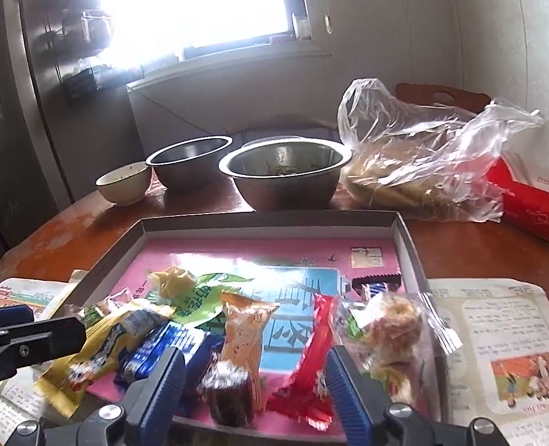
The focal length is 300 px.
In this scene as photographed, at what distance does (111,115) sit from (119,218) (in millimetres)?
866

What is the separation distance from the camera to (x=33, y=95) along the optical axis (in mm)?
664

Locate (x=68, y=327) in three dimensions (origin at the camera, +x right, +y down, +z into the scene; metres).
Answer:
(-0.097, 0.045, 0.111)

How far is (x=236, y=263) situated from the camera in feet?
0.96

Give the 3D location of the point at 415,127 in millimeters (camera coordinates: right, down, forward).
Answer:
(183, -131, 351)

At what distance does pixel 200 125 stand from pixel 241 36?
468 mm

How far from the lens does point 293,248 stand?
12.01 inches

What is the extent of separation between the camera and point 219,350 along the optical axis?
186 millimetres

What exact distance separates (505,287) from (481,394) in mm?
128

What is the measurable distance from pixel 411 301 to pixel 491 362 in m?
0.10

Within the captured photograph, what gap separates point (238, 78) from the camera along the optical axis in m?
1.20

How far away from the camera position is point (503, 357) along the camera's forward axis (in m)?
0.16

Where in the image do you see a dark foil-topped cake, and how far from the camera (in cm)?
(229, 395), 13.4 cm

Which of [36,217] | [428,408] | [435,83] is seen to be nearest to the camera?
[428,408]

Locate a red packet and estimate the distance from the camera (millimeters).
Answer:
[310,363], 156 millimeters

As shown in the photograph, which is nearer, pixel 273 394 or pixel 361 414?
pixel 361 414

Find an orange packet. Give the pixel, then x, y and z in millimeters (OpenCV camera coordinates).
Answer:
[246,329], at (-17, 65, 176)

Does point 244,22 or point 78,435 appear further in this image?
point 244,22

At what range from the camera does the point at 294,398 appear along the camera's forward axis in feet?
0.47

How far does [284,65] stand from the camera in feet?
3.81
